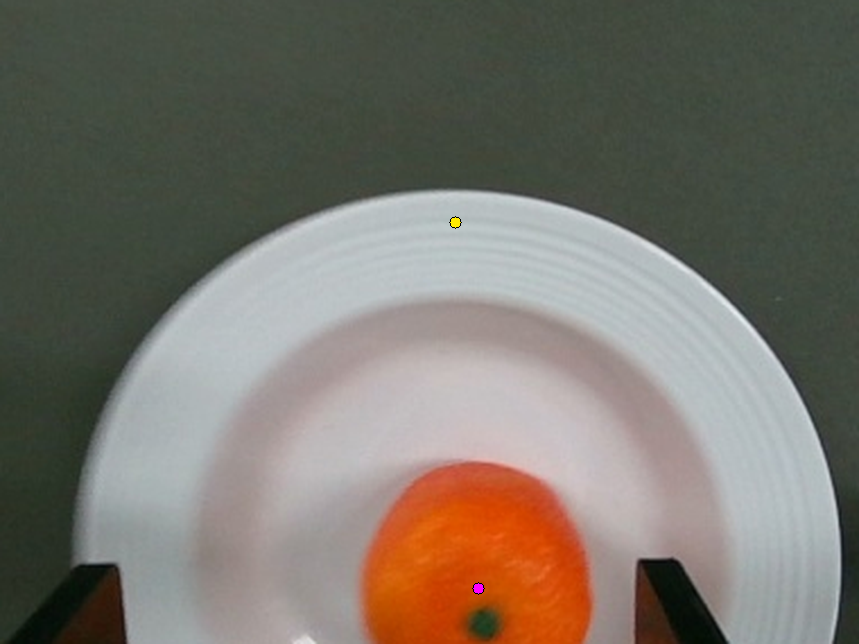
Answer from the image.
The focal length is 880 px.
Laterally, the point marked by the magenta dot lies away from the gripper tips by 21 millimeters right.
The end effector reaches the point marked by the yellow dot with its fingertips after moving 15 millimeters right, 73 millimeters up and 95 millimeters forward.
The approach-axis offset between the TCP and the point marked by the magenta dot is 63 millimeters.
